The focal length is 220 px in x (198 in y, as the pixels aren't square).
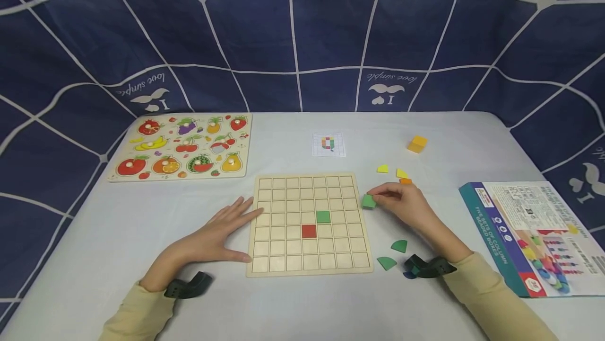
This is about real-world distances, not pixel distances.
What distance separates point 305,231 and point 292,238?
0.029 m

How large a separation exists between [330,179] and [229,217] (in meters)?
0.225

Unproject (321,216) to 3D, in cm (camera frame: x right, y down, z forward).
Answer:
(3.1, 10.0, 43.2)

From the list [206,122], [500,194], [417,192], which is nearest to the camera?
[417,192]

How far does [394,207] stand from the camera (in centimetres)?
36.7

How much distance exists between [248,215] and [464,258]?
35.8cm

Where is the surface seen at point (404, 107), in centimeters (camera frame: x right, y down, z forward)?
(27.9, -19.9, 61.7)

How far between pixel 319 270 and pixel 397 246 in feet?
0.499

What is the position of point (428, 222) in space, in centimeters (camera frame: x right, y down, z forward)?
(19.1, 9.0, 34.0)

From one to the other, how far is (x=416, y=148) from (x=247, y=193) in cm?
41.2

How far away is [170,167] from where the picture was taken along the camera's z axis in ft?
1.628

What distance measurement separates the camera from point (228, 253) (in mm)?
368

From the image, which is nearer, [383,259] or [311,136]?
[383,259]

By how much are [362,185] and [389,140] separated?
0.168 metres

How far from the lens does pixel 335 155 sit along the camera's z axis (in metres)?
0.524

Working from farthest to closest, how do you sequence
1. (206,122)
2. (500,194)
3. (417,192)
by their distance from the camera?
(206,122), (500,194), (417,192)

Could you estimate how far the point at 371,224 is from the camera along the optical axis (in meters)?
0.422

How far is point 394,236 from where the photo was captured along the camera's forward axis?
409mm

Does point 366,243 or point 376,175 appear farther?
point 376,175

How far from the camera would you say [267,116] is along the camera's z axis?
1.970 ft

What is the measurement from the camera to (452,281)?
0.326m

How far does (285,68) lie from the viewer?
1.614 ft
